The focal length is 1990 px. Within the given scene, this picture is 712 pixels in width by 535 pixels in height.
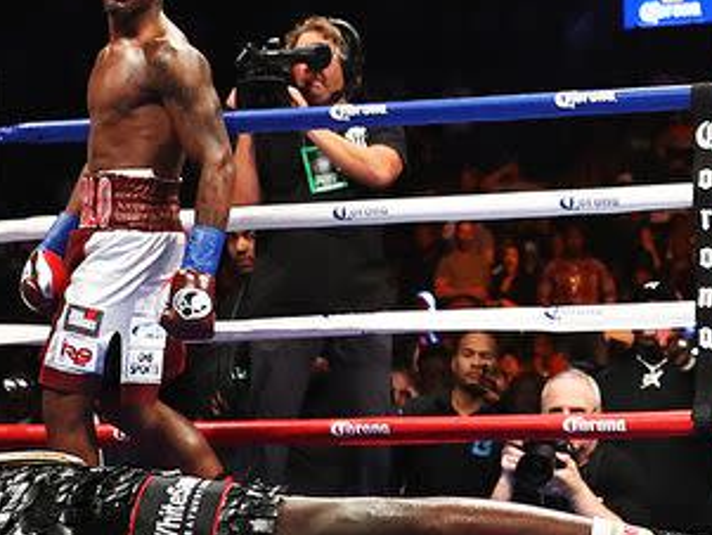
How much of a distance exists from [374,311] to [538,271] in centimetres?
506

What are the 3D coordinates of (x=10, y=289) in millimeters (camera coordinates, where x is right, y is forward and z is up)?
(-1902, 10900, -125)

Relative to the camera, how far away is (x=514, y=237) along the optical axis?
10.1 meters

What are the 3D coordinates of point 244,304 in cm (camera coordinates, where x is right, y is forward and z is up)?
(-28, 498, -9)

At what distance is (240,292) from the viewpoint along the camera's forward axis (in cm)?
549

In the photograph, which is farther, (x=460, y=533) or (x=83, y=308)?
(x=83, y=308)

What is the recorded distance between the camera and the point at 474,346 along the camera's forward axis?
5.66 metres

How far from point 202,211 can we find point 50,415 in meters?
0.52

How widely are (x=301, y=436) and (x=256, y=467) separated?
3.00 feet

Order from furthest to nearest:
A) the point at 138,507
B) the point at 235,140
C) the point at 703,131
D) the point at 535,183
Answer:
the point at 535,183
the point at 235,140
the point at 703,131
the point at 138,507

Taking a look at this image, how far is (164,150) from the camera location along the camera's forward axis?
4243 mm

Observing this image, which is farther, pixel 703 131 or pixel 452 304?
pixel 452 304

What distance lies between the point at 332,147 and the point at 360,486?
2.81 ft

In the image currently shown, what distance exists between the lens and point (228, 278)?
6253 mm

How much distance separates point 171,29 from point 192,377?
1.45 meters

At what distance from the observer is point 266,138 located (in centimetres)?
517

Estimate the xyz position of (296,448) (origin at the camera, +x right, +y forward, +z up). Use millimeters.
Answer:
(-158, 5291, -477)

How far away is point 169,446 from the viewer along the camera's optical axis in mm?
4004

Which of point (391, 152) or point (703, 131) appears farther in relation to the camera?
point (391, 152)

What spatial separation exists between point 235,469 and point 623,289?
210 inches

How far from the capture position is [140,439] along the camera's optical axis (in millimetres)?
4031

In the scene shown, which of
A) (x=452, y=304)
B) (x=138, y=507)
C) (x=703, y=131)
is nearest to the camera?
(x=138, y=507)

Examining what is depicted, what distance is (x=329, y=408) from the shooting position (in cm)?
506
